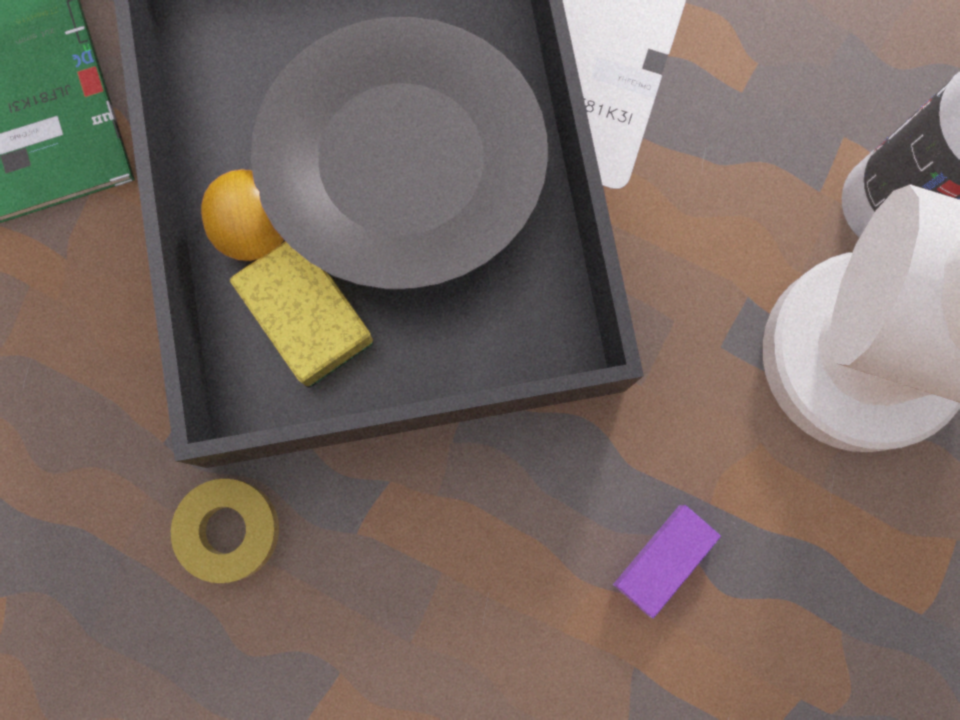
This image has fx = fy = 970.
### How much does the sponge at (x=302, y=313) measure along its longest side?
a: 9 centimeters
b: 19 centimeters
a

### the block at (x=667, y=560), width
a: 3 centimeters
b: 2 centimeters
c: 6 centimeters
d: 11 centimeters
a

### How far back from the lens is the sponge at (x=302, y=313)?
a: 66 centimeters
b: 40 centimeters
c: 24 centimeters
d: 109 centimeters
a

### How much jaw opening does the roll of tape at (x=196, y=522) require?
a: 13 centimeters
b: 7 centimeters
b

### Length of the block at (x=667, y=560)?
a: 14 centimeters
b: 7 centimeters
c: 4 centimeters
b

### check: width of the sponge at (x=302, y=313) < 3 centimeters?
a: No
b: Yes
a

